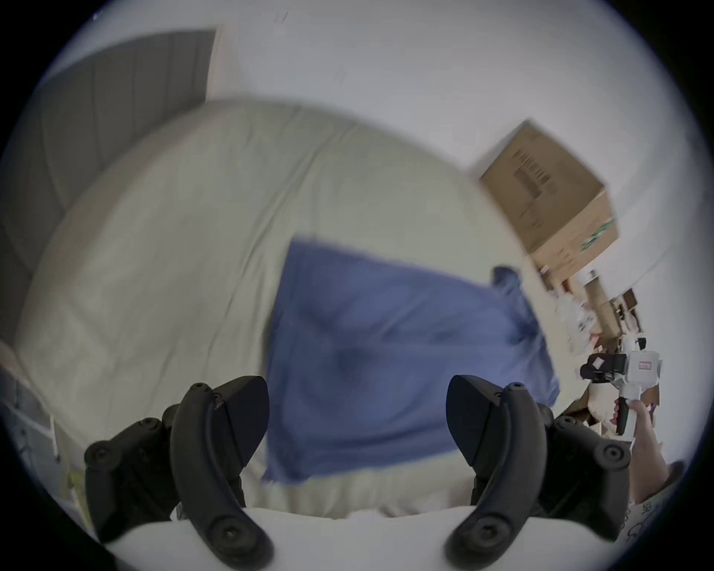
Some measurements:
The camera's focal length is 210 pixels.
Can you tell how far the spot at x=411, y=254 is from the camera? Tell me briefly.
It's roughly 0.378 m from the lens.
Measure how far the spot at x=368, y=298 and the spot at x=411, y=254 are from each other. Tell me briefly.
That's roughly 0.141 m.
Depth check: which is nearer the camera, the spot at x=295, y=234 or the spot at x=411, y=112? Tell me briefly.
The spot at x=295, y=234 is nearer.
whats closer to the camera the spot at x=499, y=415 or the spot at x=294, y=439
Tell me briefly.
Pretty sure it's the spot at x=499, y=415.
